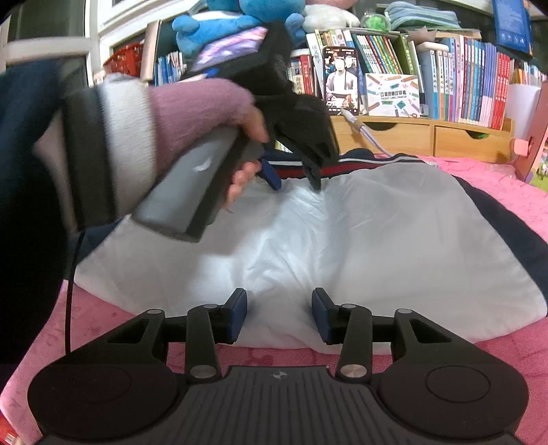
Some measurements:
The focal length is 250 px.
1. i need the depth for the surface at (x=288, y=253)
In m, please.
~0.205 m
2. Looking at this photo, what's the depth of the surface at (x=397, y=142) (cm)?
~46.8 cm
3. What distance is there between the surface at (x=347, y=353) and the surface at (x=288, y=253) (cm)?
~14.1 cm
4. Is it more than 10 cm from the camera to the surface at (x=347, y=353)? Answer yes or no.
no
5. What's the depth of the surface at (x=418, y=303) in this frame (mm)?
~144 mm
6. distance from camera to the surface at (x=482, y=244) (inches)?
~6.5 in
